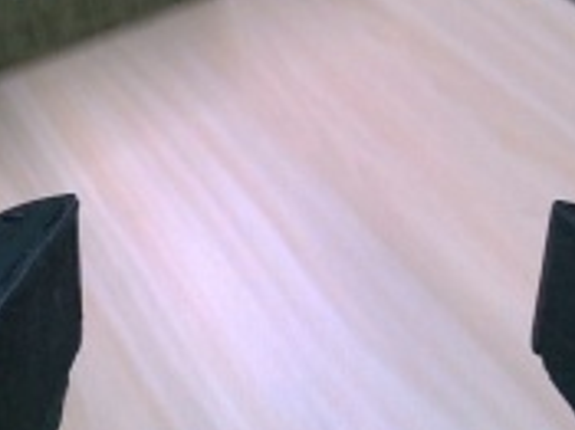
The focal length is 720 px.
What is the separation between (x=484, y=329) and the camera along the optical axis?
0.917 feet

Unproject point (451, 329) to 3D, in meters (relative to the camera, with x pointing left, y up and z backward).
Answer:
(-0.062, -0.043, -0.278)

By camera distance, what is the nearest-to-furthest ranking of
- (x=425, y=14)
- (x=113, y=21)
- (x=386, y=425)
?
(x=386, y=425)
(x=113, y=21)
(x=425, y=14)

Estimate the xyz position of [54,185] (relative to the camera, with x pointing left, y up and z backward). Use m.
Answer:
(0.101, 0.013, -0.302)

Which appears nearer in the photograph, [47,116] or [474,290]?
[474,290]

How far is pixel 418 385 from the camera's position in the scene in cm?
26.4

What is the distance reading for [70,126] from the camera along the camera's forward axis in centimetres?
32.2

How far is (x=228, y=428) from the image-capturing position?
24.8cm

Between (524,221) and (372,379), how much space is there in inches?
4.02

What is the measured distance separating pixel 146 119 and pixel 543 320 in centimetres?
25.6

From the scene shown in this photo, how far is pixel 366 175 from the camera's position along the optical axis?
12.56 inches

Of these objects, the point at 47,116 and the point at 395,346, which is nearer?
the point at 395,346

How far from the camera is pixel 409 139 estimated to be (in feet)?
1.097

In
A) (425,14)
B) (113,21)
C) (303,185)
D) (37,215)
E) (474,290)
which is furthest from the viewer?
(425,14)

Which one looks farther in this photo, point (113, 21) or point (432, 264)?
point (113, 21)

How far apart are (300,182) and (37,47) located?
14.5cm

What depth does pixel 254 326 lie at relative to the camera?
0.272 metres

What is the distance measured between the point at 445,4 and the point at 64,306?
349 millimetres

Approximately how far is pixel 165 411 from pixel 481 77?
22.7cm

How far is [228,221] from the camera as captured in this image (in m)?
0.299

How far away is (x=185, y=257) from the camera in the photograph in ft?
0.939

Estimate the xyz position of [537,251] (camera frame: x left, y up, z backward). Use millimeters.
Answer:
(-103, -15, -304)

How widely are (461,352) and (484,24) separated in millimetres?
196
